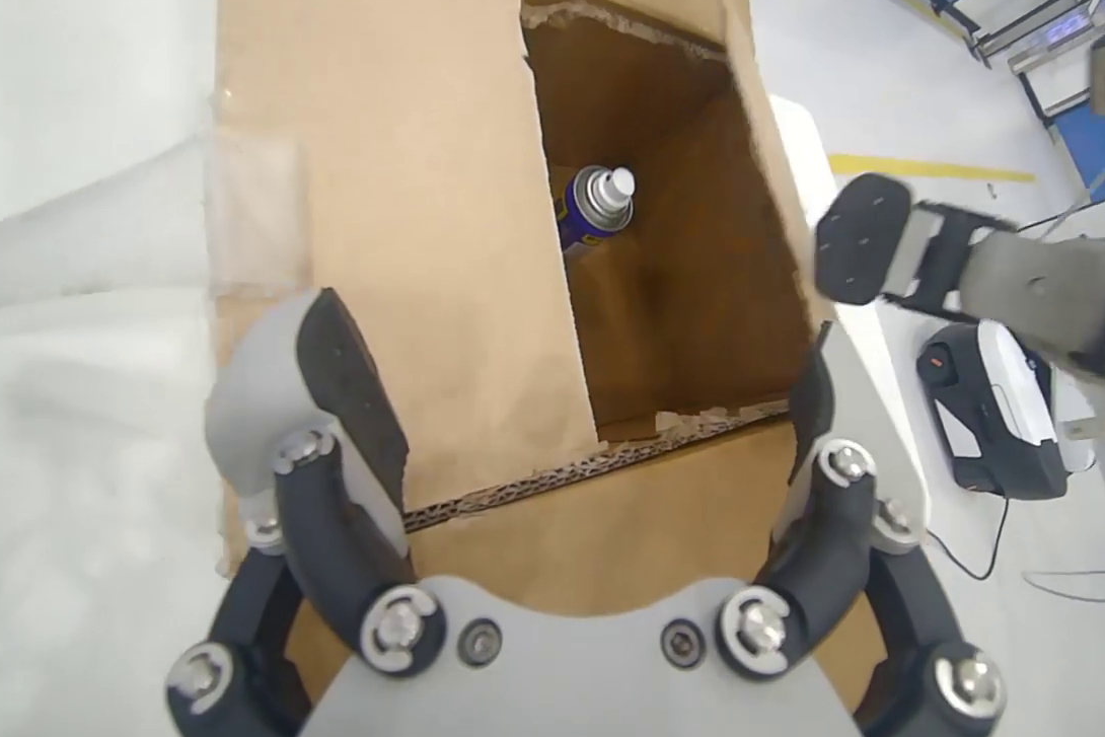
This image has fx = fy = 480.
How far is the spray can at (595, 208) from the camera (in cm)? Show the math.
Actual size: about 6.0 cm
Endpoints: (593, 243), (599, 165)
Apparent size = sqrt((599 - 593)^2 + (243 - 165)^2) = 78 px
Distance from the camera = focal length * actual size / apparent size = 480 * 6.0 / 78 = 36.9 cm
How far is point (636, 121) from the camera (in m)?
0.372
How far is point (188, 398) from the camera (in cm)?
24.4
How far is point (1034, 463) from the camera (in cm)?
162.7
